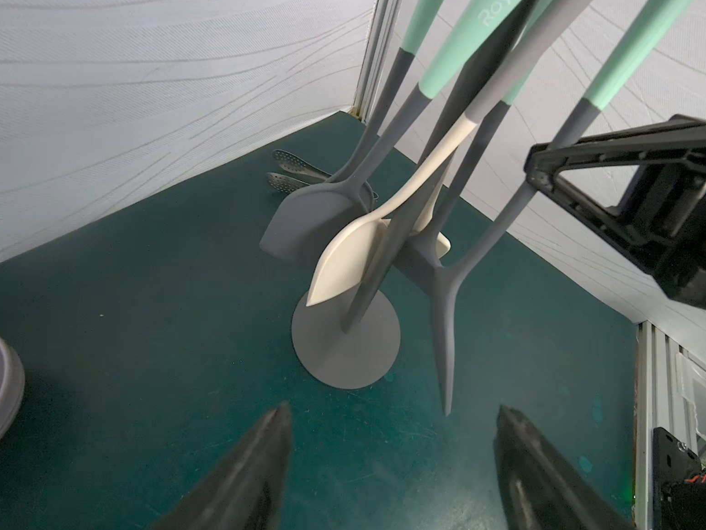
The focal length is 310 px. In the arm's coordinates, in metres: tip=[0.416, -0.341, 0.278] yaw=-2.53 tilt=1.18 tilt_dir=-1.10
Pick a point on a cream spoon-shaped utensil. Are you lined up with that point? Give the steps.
Cream spoon-shaped utensil: pixel (354, 259)
Spot straight below the gripper: (305, 492)
Error right in the image ≈ 0.001 m
Error up in the image ≈ 0.146 m
Image right, in the arm's axes = (cos(yaw), sin(yaw)) = (cos(-2.53), sin(-2.53)) = (-0.819, -0.574)
Image up, in the arm's axes = (-sin(yaw), cos(yaw)) = (0.574, -0.819)
Move = error right × image right + error up × image up = 0.001 × (-0.819, -0.574) + 0.146 × (0.574, -0.819) = (0.083, -0.120) m
Goal = tip + move = (0.416, -0.341) + (0.083, -0.120) = (0.499, -0.461) m
Length of the move = √(0.083² + (-0.120)²) = 0.146 m
Lined up (within 0.02 m)? 0.146 ≥ 0.02, so no
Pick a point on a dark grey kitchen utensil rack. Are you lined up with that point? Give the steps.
Dark grey kitchen utensil rack: pixel (347, 352)
Spot straight below the gripper: (305, 492)
Error right in the image ≈ 0.027 m
Error up in the image ≈ 0.129 m
Image right, in the arm's axes = (cos(yaw), sin(yaw)) = (cos(-2.53), sin(-2.53)) = (-0.819, -0.574)
Image up, in the arm's axes = (-sin(yaw), cos(yaw)) = (0.574, -0.819)
Move = error right × image right + error up × image up = 0.027 × (-0.819, -0.574) + 0.129 × (0.574, -0.819) = (0.052, -0.121) m
Goal = tip + move = (0.416, -0.341) + (0.052, -0.121) = (0.468, -0.462) m
Length of the move = √(0.052² + (-0.121)²) = 0.132 m
Lined up (within 0.02 m)? 0.132 ≥ 0.02, so no
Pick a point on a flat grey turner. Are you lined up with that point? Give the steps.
Flat grey turner: pixel (304, 220)
Spot straight below the gripper: (305, 492)
Error right in the image ≈ -0.047 m
Error up in the image ≈ 0.166 m
Image right, in the arm's axes = (cos(yaw), sin(yaw)) = (cos(-2.53), sin(-2.53)) = (-0.819, -0.574)
Image up, in the arm's axes = (-sin(yaw), cos(yaw)) = (0.574, -0.819)
Move = error right × image right + error up × image up = -0.047 × (-0.819, -0.574) + 0.166 × (0.574, -0.819) = (0.134, -0.109) m
Goal = tip + move = (0.416, -0.341) + (0.134, -0.109) = (0.550, -0.450) m
Length of the move = √(0.134² + (-0.109)²) = 0.173 m
Lined up (within 0.02 m)? 0.173 ≥ 0.02, so no
